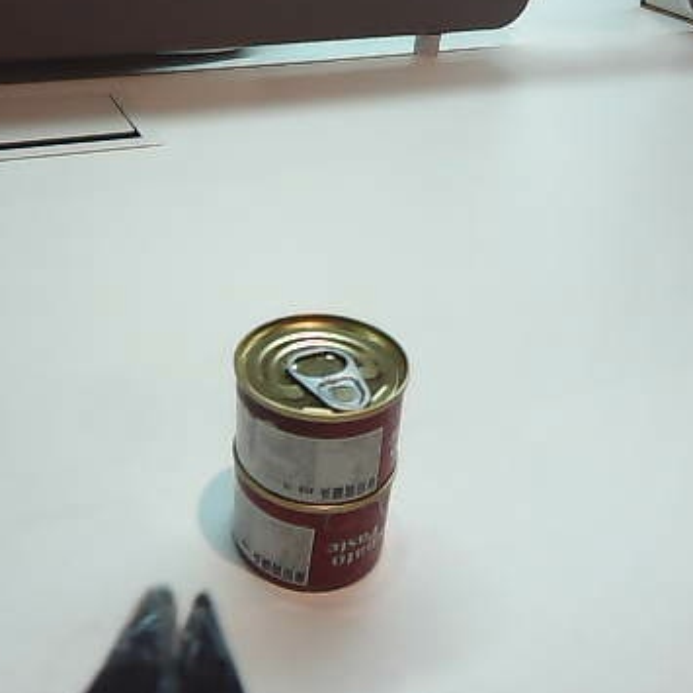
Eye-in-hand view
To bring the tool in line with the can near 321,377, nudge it right.
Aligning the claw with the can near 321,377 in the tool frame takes 2 centimeters to the right and 8 centimeters down.
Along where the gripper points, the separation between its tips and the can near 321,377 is 15 centimeters.
